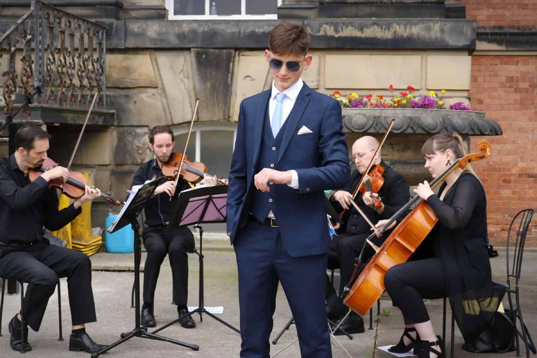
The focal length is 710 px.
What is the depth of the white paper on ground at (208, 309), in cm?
561.3
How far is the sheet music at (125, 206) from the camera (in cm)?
455.1
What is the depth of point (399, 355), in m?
4.461
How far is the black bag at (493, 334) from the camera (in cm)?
449.2
